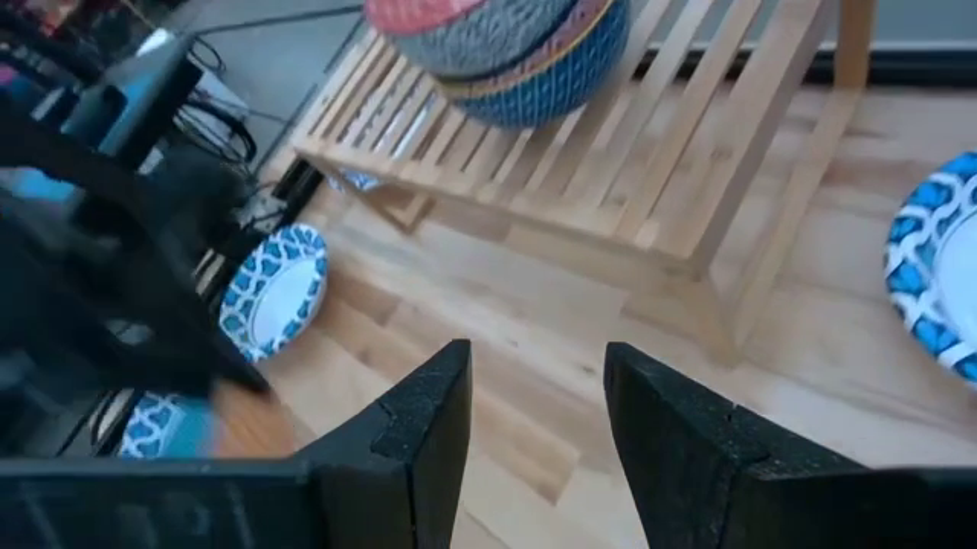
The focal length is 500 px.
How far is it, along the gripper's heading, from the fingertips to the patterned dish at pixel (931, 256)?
19.0 cm
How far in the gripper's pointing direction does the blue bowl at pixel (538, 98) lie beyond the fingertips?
18.0 cm
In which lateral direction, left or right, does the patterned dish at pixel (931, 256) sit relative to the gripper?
right
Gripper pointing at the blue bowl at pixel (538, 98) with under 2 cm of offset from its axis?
no
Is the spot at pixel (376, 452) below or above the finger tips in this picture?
below
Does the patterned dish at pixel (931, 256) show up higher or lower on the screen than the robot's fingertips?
higher
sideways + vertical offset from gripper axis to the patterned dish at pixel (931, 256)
25.6 cm right and 3.8 cm down
